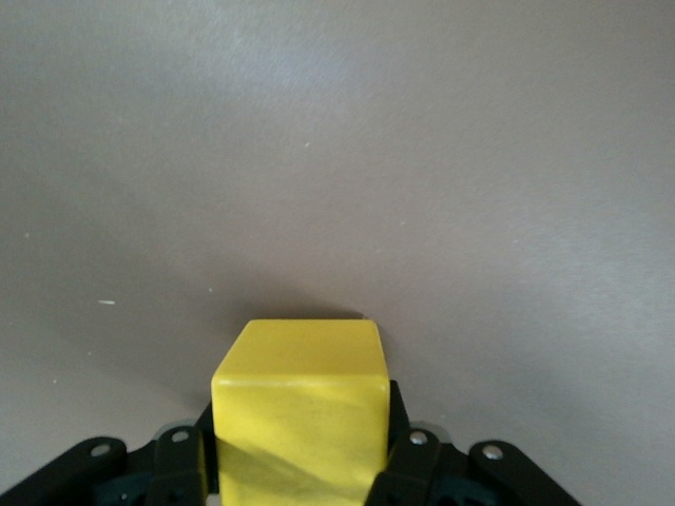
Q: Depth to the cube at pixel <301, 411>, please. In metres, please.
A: Around 0.11 metres
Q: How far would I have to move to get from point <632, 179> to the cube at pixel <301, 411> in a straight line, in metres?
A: Around 0.14 metres
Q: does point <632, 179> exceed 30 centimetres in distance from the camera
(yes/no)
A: No
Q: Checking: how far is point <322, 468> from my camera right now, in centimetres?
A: Around 12 centimetres
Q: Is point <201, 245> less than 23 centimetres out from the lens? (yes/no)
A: Yes
